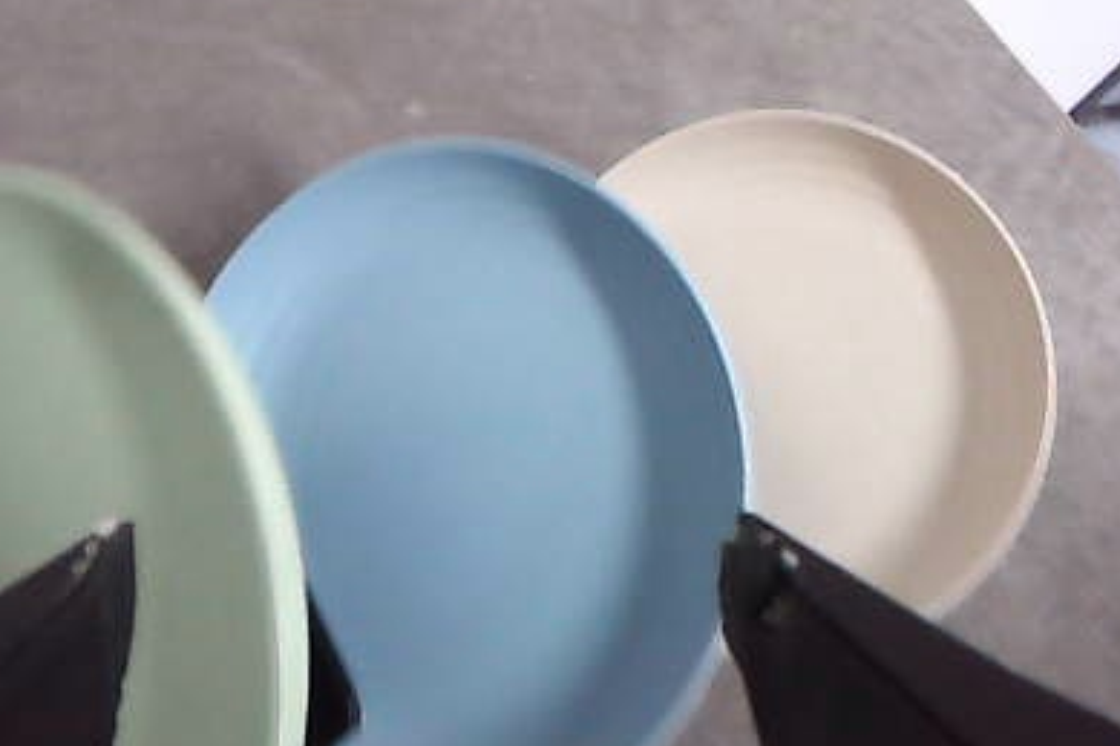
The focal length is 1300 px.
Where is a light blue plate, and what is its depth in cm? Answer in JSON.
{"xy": [485, 361], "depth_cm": 41.0}
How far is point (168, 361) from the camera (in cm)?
29.0
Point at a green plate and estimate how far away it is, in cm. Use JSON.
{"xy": [18, 381], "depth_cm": 33.5}
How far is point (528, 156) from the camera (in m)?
0.390
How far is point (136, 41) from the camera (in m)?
0.609
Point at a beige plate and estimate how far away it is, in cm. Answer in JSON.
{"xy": [868, 295], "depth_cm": 50.1}
